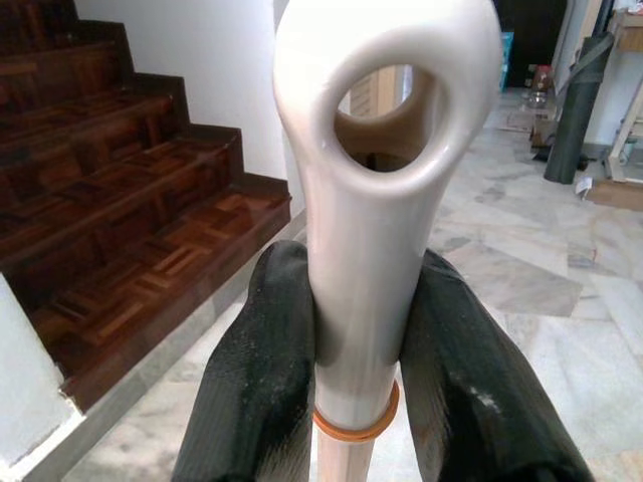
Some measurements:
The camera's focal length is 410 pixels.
> Between the broom handle located at column 381, row 201 and the spot at pixel column 40, row 378, how much farther out is the latter?
A) 35.1 cm
B) 65.7 cm
B) 65.7 cm
> When you look at this picture and think about how far things are from the camera, which would you say is nearer, the spot at pixel column 393, row 331 or the spot at pixel column 349, row 438?
A) the spot at pixel column 349, row 438
B) the spot at pixel column 393, row 331
B) the spot at pixel column 393, row 331
> So how far away from us is the spot at pixel column 374, row 248 in this picture?
A) 24.0 cm
B) 12.4 cm
C) 6.4 cm
D) 3.3 cm
C) 6.4 cm
> Compute the norm of the vector from the spot at pixel column 40, row 378 to the broom handle located at column 381, row 201.
A) 86.8 cm
B) 22.1 cm
C) 34.8 cm
D) 55.0 cm
A) 86.8 cm
> Determine the distance from the spot at pixel column 374, row 248 to the spot at pixel column 423, row 301.
A) 1.8 cm
B) 3.8 cm
A) 1.8 cm
> Depth comparison between the spot at pixel column 600, row 431 and the spot at pixel column 586, row 291: which is farther?
A) the spot at pixel column 586, row 291
B) the spot at pixel column 600, row 431
A) the spot at pixel column 586, row 291
> Depth reading at the spot at pixel column 423, row 301?
A) 14.0 cm
B) 7.5 cm
B) 7.5 cm
